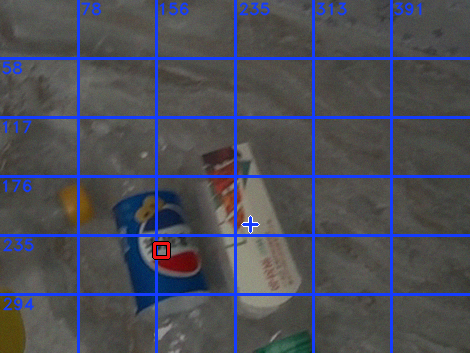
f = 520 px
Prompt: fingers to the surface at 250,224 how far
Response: ~27 centimetres

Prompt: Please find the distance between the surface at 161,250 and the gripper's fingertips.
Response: ~27 centimetres

